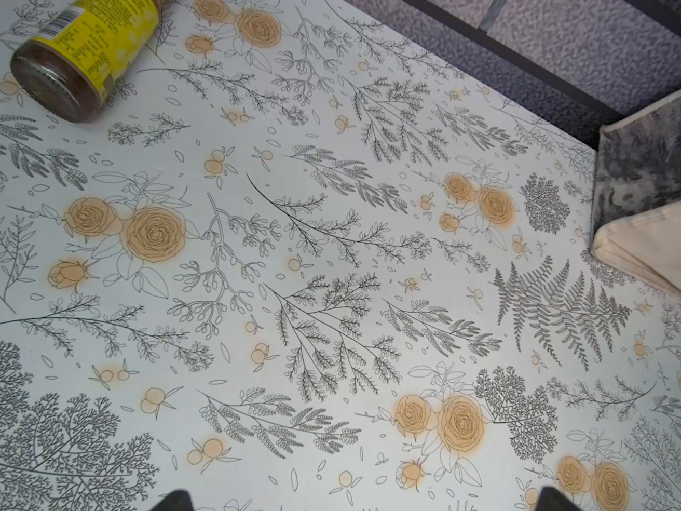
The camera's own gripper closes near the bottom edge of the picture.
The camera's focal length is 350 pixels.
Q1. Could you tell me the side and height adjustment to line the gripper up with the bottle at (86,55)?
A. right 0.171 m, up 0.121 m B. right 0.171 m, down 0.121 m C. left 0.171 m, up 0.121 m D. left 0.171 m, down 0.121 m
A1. C

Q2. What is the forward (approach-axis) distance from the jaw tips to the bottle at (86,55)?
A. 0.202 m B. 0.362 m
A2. A

